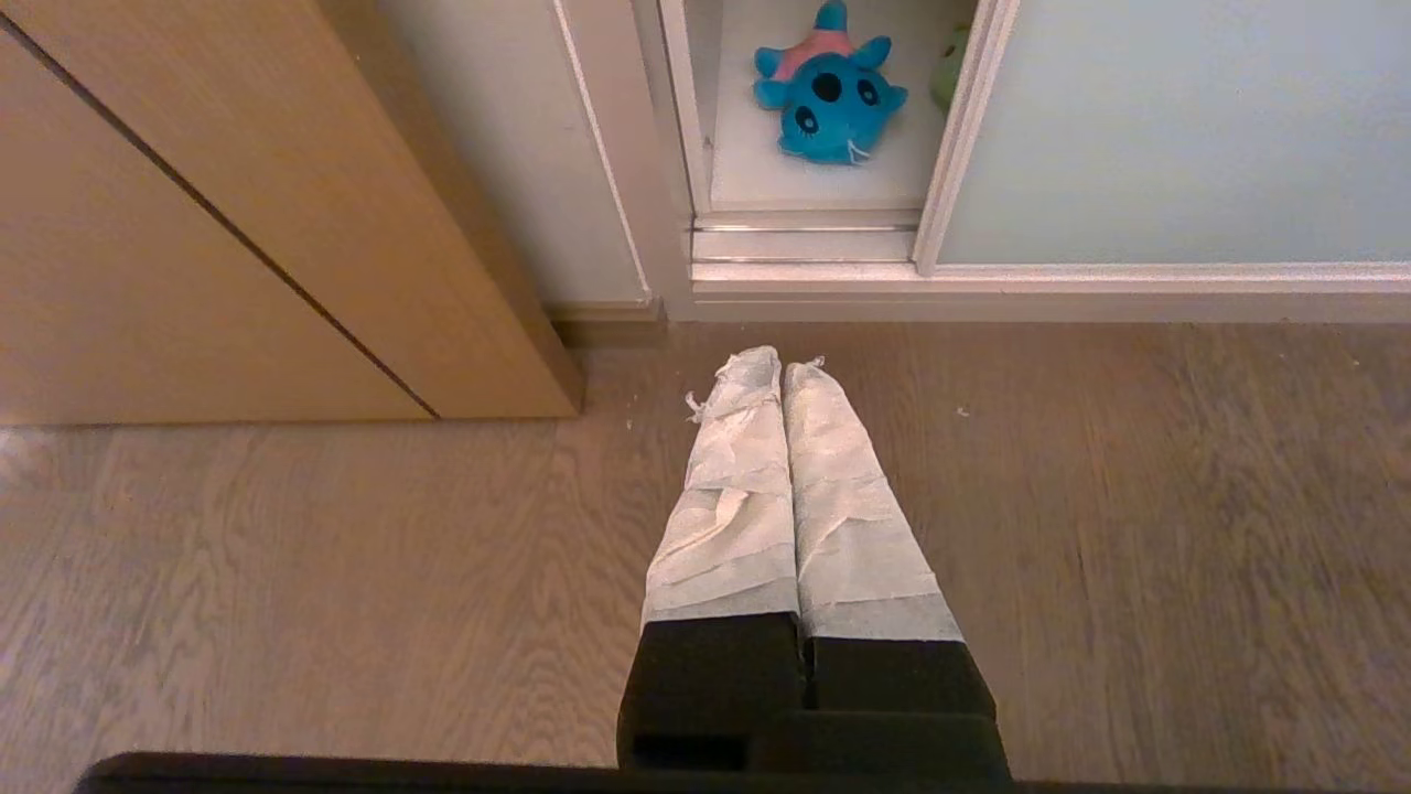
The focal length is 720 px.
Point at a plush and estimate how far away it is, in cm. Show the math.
Location: (820, 84)
Edge pixels: (782, 125), (890, 49)
Size in pixels = sqrt((890 - 782)^2 + (125 - 49)^2) = 132 px
Physical size: about 15.7 cm
Distance from the camera = focal length * physical size / size in pixels = 720 * 15.7 / 132 = 85.6 cm
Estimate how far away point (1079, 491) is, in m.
0.74
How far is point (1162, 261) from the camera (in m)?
0.76
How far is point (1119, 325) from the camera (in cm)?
81.8
